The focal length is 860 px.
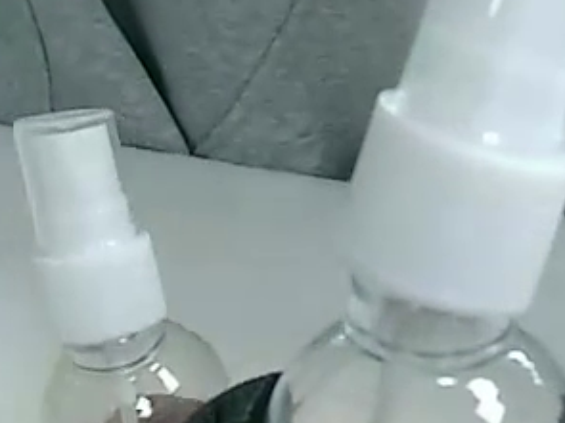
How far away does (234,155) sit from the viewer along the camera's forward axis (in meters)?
0.479

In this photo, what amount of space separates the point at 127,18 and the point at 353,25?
0.126 meters

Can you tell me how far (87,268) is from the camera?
180 millimetres

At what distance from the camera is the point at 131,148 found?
0.506 metres

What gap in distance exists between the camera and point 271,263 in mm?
408

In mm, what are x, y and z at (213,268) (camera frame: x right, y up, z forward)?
(-31, -27, 406)

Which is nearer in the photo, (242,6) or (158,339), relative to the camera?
(158,339)

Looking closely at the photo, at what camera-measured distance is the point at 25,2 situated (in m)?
0.465

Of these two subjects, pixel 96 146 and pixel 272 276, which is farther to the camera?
pixel 272 276

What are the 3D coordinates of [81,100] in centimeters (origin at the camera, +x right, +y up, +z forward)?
(-10.4, 5.8, 49.4)

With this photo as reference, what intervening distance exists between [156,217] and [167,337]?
0.248 m

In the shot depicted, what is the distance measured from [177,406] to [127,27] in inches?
11.91

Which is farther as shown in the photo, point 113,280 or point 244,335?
point 244,335

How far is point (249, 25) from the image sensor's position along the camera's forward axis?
416 mm

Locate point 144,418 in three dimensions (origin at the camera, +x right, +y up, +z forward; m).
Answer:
(-0.029, -0.044, 0.189)

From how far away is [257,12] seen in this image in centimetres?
40.9

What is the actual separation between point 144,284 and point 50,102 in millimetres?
338

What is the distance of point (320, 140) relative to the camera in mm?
444

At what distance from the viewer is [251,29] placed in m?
0.416

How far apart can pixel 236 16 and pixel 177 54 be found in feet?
0.160

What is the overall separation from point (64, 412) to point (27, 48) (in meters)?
0.334
